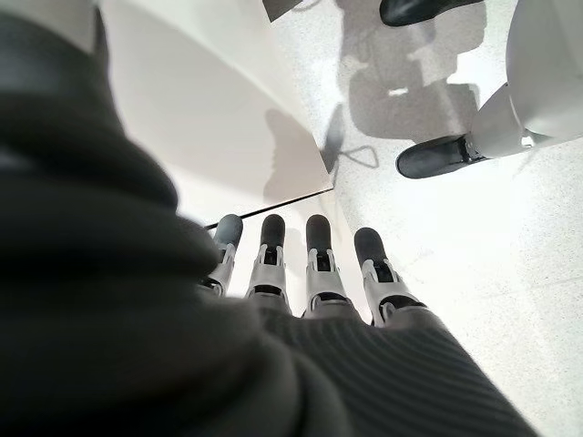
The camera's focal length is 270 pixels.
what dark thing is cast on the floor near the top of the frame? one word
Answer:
shadow
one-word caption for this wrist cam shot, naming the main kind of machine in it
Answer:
Robot
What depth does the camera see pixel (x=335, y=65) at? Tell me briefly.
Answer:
Along the camera's viewing axis, pixel (x=335, y=65) is 57.1 cm out.
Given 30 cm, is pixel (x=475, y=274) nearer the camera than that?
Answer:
No.
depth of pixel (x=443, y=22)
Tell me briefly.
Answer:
Measured from the camera, pixel (x=443, y=22) is 48.2 cm away.
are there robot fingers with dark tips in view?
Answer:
yes, several
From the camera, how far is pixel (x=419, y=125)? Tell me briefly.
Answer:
The camera sees pixel (x=419, y=125) at a depth of 51.7 cm.
